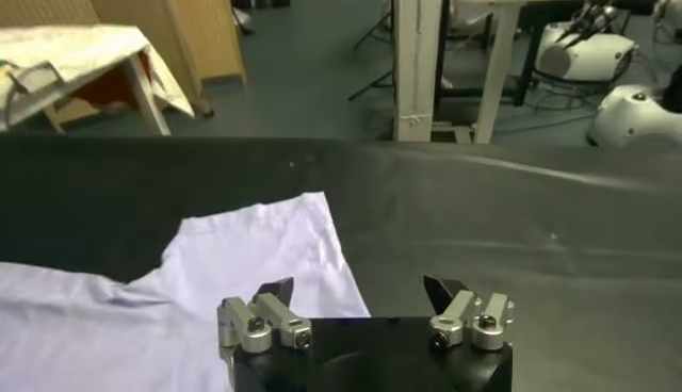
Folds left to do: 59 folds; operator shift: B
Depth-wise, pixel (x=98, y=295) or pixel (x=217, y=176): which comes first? pixel (x=98, y=295)
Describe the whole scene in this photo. A pale lavender-white piece of fabric lies on a dark covered table, with a two-fingered gripper at the bottom of the view. Behind the table is a room with a blue-grey floor, a covered table on the left, and white equipment with cables on the right.
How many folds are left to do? 59 folds
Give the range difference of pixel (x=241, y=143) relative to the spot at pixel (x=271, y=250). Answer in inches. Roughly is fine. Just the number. 6
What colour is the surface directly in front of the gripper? The surface is black or very dark grey.
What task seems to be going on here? Handling or folding a garment
